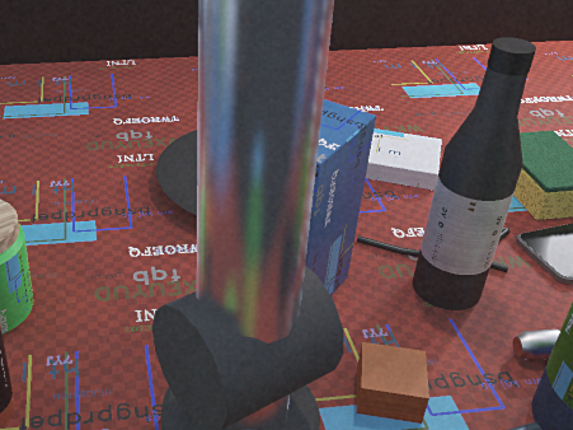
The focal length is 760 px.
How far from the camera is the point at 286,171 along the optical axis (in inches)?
15.19

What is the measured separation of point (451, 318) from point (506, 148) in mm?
160

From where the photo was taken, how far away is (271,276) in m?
0.42

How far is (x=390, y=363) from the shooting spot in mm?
586

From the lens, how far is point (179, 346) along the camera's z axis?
46.1 centimetres

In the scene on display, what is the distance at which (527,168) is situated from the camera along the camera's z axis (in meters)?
0.82

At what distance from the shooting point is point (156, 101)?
3.173 feet

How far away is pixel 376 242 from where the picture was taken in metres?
0.75

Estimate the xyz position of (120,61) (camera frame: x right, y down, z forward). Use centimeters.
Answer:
(-23.5, -21.7, 105.8)

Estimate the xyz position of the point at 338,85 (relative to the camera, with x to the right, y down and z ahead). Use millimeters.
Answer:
(68, -174, 1043)

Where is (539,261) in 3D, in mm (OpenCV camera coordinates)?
(235, 44, 749)

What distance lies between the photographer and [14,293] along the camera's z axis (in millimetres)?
588

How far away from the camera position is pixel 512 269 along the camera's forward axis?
74.3 cm
